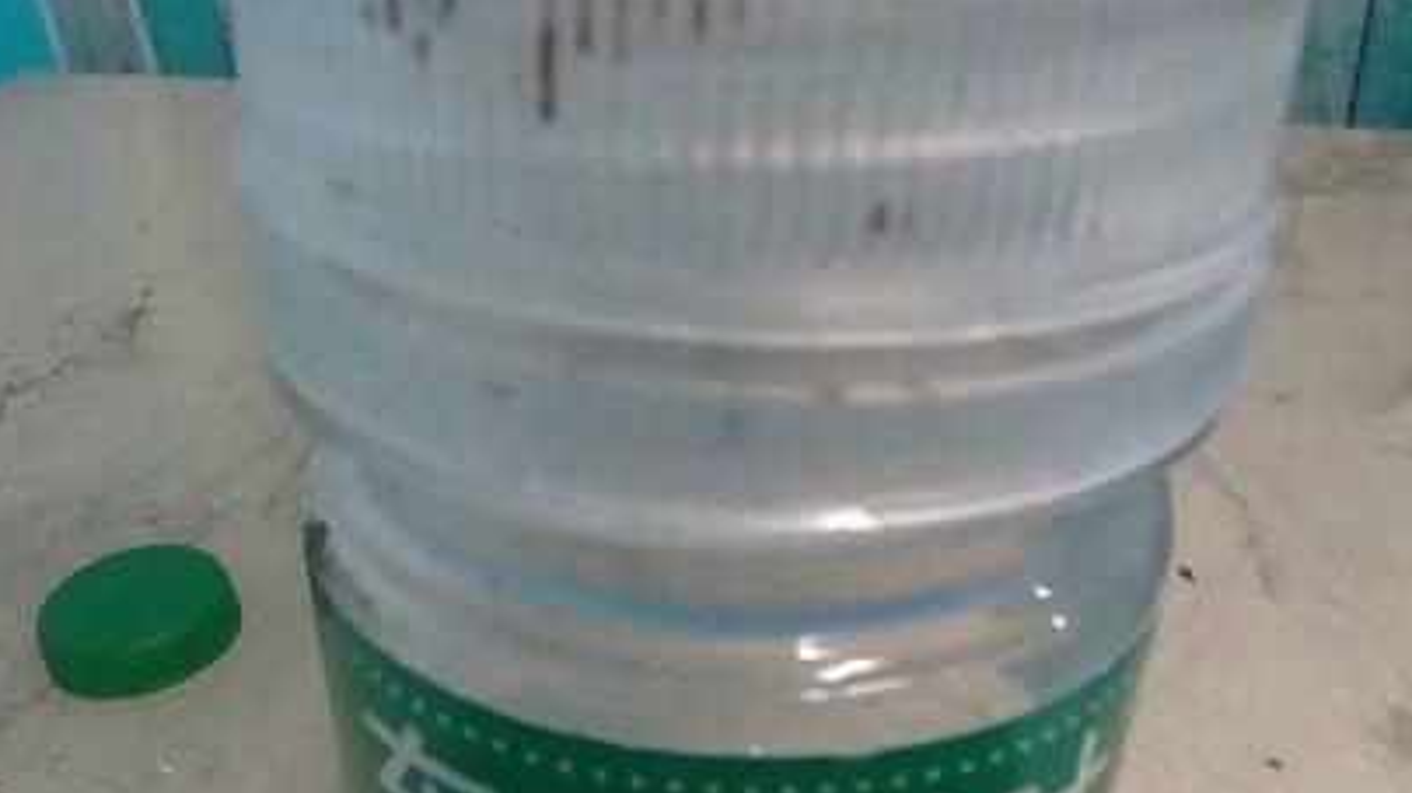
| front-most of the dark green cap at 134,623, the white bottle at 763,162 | white bottle |
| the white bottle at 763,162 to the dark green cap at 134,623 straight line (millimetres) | 271 |
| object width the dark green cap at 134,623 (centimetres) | 3.9 |
